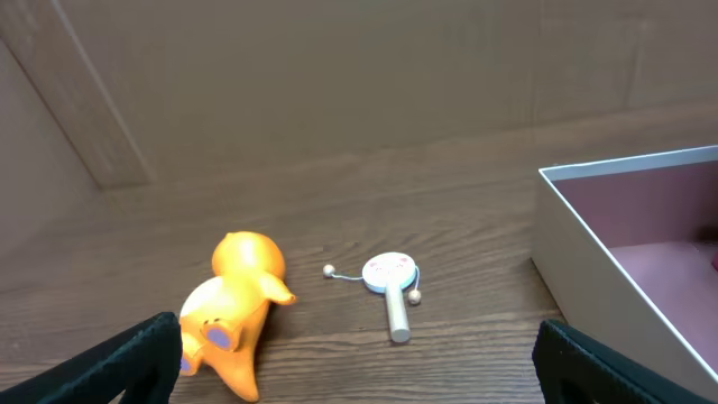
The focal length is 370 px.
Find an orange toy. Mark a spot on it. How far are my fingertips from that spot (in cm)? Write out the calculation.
Where the fingertips would meet: pixel (357, 331), depth ≈ 9.5 cm
Orange toy: pixel (226, 308), depth ≈ 24.7 cm
Ahead = object depth - fingertip depth = 24.7 - 9.5 = 15.2 cm
Right of the fingertips ≈ -9.1 cm
Down from the fingertips ≈ 3.8 cm
Straight-line distance = √(ahead² + right² + down²) = √(15.2² + (-9.1)² + 3.8²) = 18.1 cm
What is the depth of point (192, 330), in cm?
24.7
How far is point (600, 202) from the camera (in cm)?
29.3
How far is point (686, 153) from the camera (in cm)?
27.3
